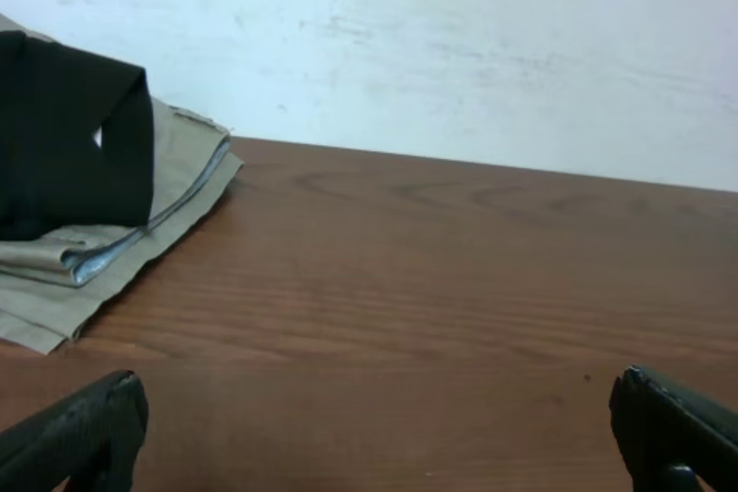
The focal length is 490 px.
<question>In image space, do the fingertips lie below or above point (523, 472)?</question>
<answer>Above.</answer>
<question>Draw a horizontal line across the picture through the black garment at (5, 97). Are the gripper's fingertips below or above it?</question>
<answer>Below.</answer>
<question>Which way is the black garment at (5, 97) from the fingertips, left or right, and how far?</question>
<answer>255 mm left.</answer>
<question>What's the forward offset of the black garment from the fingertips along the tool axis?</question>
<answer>263 mm.</answer>
